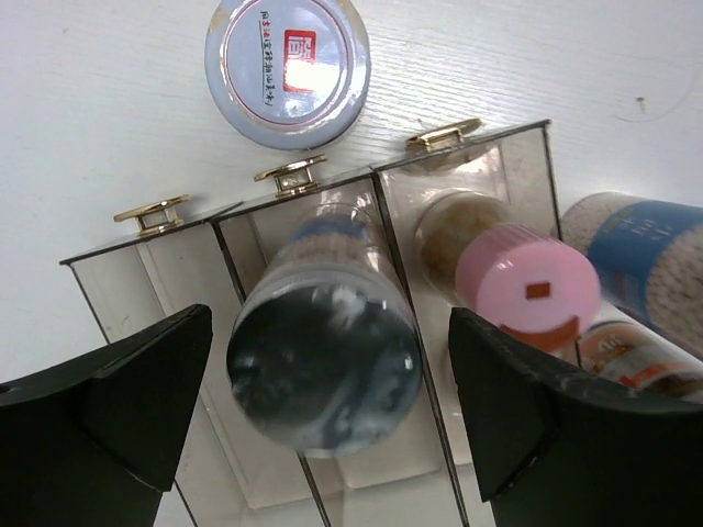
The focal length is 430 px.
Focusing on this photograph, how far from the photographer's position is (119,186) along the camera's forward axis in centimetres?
26.3

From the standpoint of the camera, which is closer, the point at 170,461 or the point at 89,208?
the point at 170,461

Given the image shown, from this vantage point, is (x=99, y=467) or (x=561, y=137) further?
(x=561, y=137)

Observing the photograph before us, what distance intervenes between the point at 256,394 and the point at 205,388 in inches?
7.57

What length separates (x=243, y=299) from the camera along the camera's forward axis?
280 millimetres

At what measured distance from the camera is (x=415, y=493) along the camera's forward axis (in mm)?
319

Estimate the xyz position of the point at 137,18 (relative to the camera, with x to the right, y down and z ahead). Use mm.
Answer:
(-115, -139, 238)

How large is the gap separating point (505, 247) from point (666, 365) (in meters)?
0.14

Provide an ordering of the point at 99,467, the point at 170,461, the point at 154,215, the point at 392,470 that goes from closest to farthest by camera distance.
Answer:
the point at 99,467
the point at 170,461
the point at 154,215
the point at 392,470

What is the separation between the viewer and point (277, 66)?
15.6 cm

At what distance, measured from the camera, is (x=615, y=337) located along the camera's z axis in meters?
0.26

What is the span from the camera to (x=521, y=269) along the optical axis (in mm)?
157

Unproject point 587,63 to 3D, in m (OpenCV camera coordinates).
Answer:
(0.136, -0.115, 0.239)

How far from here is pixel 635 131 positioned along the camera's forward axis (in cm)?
24.8

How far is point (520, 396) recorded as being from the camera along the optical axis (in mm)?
89

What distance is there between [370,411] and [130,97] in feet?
0.75

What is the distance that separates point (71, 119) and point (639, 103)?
33.1cm

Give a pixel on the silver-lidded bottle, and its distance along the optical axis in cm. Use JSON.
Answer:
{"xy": [324, 368], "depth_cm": 12.3}
